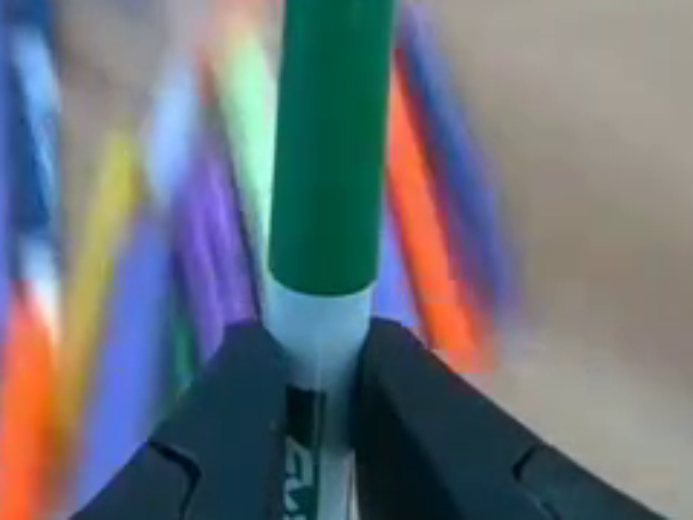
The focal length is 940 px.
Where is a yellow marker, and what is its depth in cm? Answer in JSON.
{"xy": [116, 180], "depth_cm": 26.3}
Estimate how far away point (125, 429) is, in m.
0.242
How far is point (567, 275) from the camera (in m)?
0.231
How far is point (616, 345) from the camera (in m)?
0.225
